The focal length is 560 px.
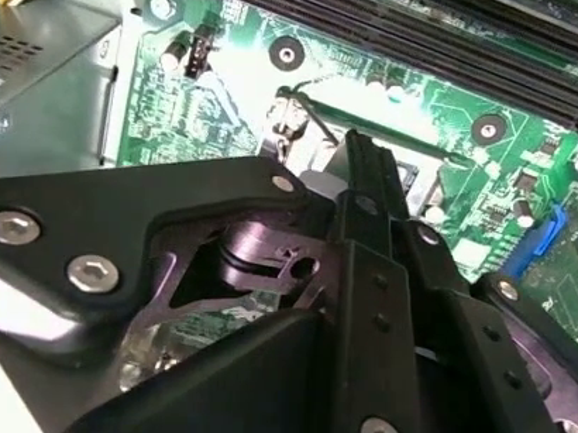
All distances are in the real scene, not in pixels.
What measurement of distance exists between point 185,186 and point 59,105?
0.305 ft

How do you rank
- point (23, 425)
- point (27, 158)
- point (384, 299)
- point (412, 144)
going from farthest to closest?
point (412, 144) → point (27, 158) → point (384, 299) → point (23, 425)

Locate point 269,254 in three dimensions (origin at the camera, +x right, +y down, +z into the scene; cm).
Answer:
(-0.4, 0.8, 11.2)

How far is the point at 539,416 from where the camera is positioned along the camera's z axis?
78mm

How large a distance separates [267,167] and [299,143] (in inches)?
3.39

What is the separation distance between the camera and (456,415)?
82 mm

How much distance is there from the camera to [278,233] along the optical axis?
0.110 metres

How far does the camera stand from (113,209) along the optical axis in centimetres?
8.4

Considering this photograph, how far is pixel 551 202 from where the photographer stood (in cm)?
19.5

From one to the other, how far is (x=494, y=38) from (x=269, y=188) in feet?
0.358

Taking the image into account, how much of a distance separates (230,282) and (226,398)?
4.3 cm

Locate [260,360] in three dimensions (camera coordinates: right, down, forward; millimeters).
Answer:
(-4, 20, 77)

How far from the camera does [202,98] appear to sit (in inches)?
7.92

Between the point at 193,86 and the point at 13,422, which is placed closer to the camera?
the point at 13,422

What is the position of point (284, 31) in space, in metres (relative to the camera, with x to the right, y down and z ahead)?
(-0.002, -0.061, 0.184)

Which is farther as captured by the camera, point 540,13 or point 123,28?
point 123,28

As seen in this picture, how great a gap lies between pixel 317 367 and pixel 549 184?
0.519 feet

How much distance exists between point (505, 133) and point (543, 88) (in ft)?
0.069

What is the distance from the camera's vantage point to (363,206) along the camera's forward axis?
120 millimetres

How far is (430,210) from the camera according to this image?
0.691ft

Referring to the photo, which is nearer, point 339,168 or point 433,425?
point 433,425

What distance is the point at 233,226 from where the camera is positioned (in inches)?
4.30

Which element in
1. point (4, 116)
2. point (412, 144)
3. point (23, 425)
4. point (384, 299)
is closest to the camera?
point (23, 425)
